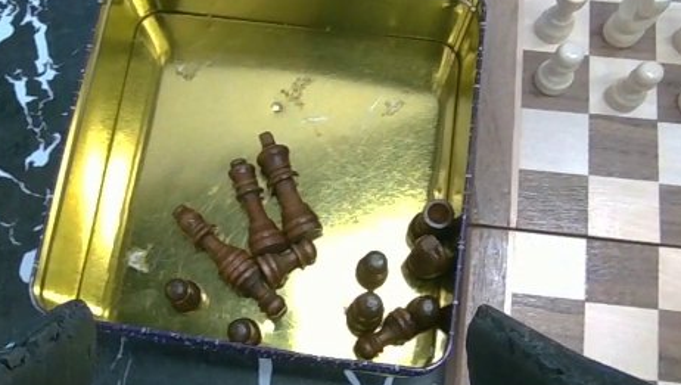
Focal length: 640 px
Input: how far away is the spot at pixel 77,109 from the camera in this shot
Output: The depth is 26.7 cm.
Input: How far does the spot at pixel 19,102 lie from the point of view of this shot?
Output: Roughly 32.6 cm from the viewpoint.
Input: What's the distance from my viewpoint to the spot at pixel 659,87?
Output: Somewhere near 30.8 cm.
